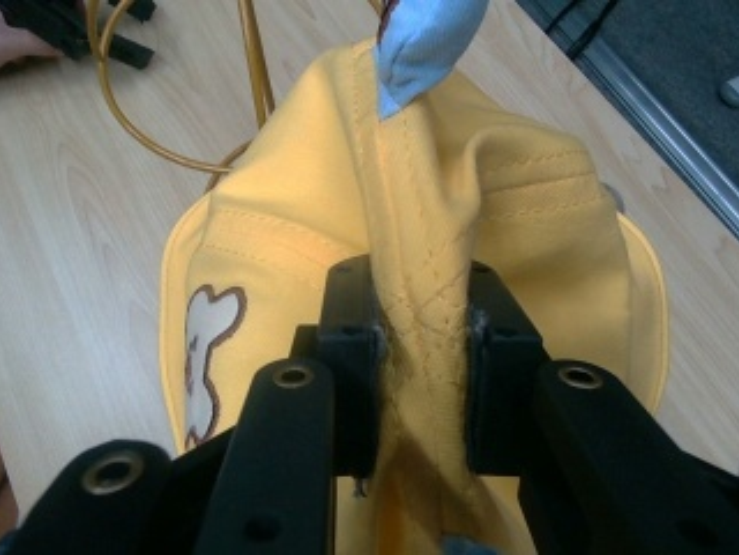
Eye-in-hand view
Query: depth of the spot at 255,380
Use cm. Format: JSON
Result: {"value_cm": 7.2}
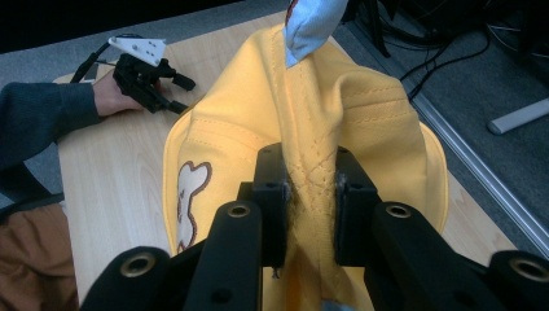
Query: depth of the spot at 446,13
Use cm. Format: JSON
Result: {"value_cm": 139.7}
